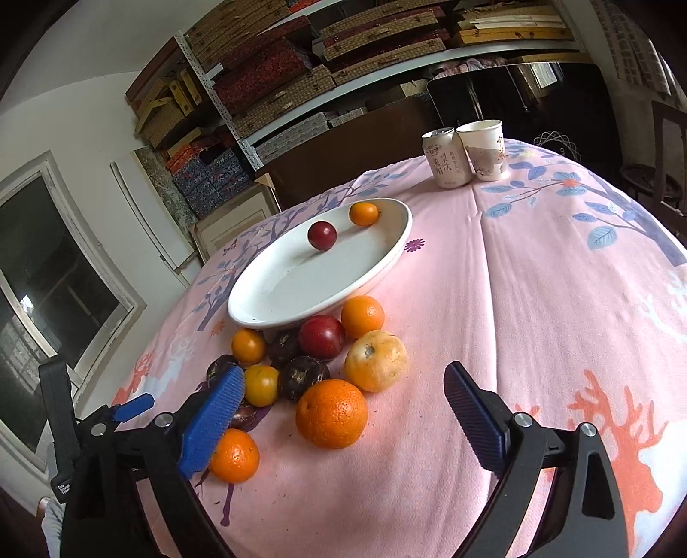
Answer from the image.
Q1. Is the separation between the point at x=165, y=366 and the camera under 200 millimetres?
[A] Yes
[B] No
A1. B

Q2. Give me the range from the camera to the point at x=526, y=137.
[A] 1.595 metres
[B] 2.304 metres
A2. A

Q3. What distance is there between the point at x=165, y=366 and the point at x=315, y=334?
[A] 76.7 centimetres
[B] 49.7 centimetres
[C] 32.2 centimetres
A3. C

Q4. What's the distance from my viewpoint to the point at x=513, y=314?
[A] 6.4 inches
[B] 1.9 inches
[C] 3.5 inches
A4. A

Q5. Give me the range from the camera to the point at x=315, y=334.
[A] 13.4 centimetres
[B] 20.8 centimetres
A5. B

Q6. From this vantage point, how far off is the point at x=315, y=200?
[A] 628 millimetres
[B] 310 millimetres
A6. A

